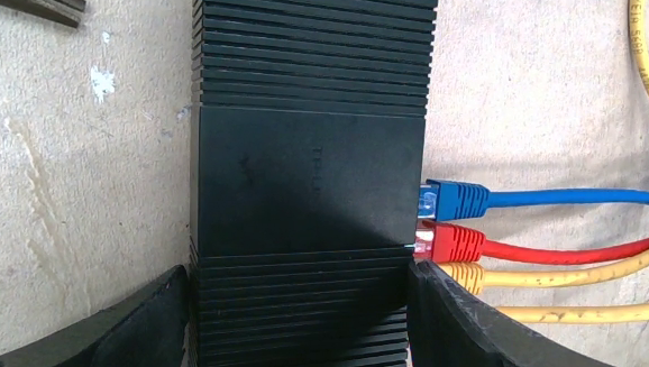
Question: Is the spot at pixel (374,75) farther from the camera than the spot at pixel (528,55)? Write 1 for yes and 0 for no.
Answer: 0

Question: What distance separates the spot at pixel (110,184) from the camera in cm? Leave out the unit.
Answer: 13.8

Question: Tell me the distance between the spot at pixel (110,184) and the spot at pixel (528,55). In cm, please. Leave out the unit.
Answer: 16.9

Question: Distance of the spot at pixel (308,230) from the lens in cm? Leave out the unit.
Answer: 13.3

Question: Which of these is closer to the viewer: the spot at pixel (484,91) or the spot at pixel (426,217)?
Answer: spot at pixel (426,217)

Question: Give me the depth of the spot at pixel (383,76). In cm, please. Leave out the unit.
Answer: 13.3

